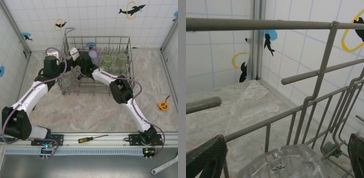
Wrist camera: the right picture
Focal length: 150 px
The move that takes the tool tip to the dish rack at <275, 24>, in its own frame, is 0.7 cm to the left, 7.0 cm up and 1.3 cm forward.
